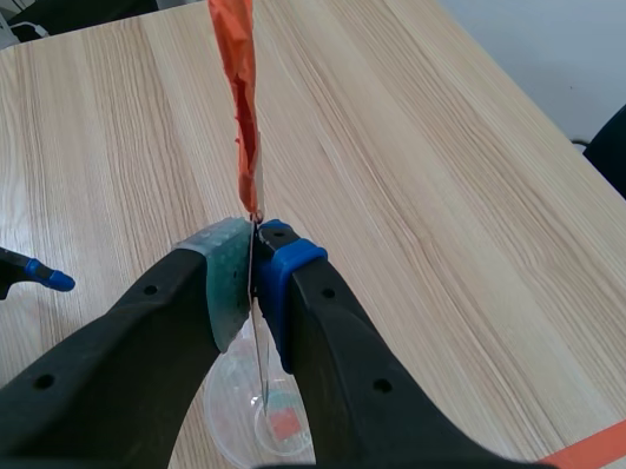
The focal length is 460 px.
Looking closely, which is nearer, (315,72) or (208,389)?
(208,389)

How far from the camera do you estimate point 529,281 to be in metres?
0.430

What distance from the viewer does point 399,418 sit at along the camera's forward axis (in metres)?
0.061

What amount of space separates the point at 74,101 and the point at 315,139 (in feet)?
0.982

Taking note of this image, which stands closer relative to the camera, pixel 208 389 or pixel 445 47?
pixel 208 389

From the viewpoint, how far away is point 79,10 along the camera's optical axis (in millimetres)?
1136

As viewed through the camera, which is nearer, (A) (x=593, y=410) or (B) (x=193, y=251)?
(B) (x=193, y=251)

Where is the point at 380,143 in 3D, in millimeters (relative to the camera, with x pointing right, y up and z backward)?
(75, 102, -516)

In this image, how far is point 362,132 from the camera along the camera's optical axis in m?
0.524

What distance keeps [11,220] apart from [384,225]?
379mm

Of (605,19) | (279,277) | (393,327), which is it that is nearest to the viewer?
(279,277)

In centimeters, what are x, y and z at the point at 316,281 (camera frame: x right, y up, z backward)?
(0.1, -1.0, -9.5)

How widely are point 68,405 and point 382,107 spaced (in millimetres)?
527

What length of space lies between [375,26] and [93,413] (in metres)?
0.647

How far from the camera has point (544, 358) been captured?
0.392 m

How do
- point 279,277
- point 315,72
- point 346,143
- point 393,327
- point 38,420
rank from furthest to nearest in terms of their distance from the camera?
point 315,72 > point 346,143 > point 393,327 > point 279,277 > point 38,420

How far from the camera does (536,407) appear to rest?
37.2 cm

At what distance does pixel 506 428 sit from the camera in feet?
1.194

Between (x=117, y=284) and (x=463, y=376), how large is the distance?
316 mm

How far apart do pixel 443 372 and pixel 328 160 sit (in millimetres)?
244

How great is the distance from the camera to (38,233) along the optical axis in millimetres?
450

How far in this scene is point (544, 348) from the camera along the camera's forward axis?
1.302 ft

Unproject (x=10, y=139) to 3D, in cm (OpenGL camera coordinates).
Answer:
(-34.9, 10.9, -51.3)
